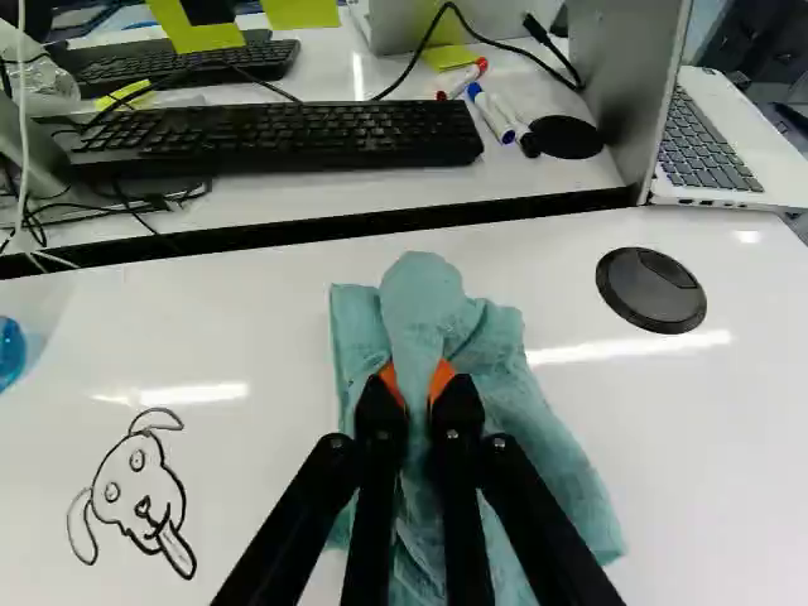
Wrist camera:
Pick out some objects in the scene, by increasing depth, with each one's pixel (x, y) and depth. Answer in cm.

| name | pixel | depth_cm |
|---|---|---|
| black round disc | [648, 288] | 25.7 |
| yellow sticky note | [184, 37] | 28.6 |
| black keyboard | [381, 134] | 31.6 |
| black keyboard | [692, 152] | 32.5 |
| silver laptop | [717, 148] | 33.0 |
| black round disc | [562, 136] | 35.8 |
| yellow sticky note | [101, 104] | 36.8 |
| black keyboard | [263, 58] | 43.1 |
| silver laptop | [389, 27] | 43.4 |
| yellow sticky note | [439, 58] | 45.6 |

